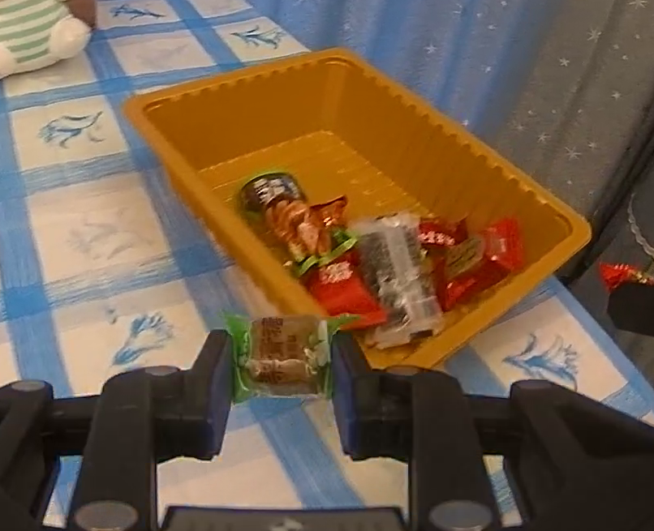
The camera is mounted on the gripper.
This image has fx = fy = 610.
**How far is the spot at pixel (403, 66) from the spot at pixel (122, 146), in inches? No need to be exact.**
Somewhere around 27 in.

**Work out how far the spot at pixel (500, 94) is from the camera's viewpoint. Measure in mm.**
Somewhere near 1152 mm.

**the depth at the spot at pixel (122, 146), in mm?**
Roughly 457 mm from the viewpoint.

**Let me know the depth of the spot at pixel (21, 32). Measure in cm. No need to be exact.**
Its depth is about 47 cm.

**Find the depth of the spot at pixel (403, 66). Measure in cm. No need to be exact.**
The camera is 103 cm from the spot at pixel (403, 66).

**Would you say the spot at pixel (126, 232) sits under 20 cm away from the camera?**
No.

